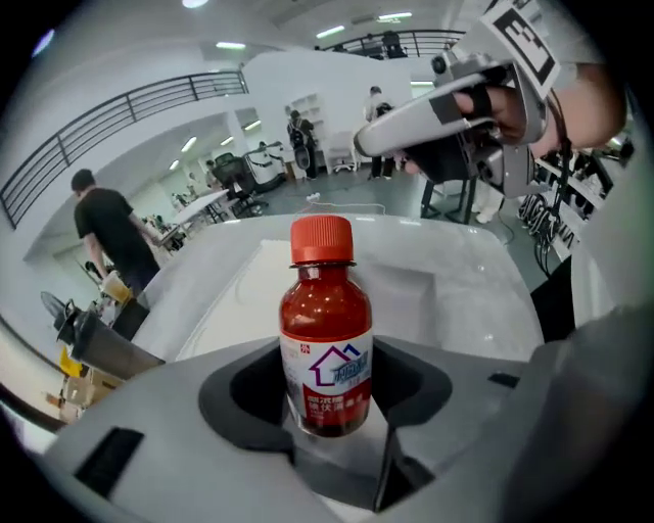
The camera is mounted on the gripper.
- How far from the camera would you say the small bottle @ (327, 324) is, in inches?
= 2.2
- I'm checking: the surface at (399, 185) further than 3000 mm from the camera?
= no
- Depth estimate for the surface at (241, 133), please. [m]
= 3.225
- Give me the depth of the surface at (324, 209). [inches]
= 88.9
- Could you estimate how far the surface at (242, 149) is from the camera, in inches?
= 138.3
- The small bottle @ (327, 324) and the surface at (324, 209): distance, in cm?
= 234.6
